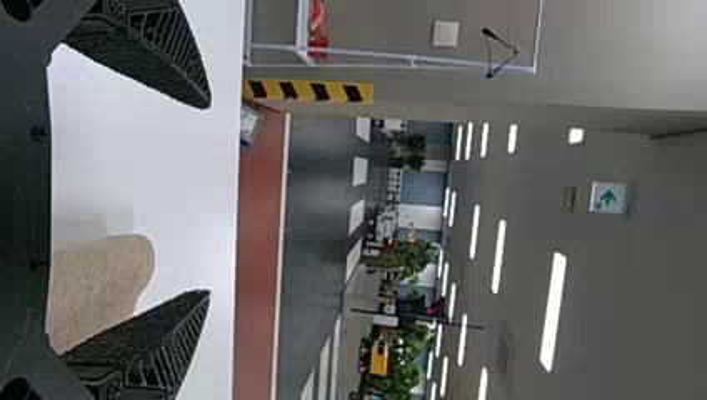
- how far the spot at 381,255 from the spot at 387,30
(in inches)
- ~287.6in
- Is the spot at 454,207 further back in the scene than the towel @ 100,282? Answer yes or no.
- yes
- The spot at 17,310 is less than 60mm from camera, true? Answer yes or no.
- no
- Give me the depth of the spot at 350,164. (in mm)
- 6236mm, roughly.
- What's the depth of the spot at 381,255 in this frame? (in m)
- The camera is 8.857m from the spot at 381,255.
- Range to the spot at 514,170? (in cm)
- Approximately 580.8cm.
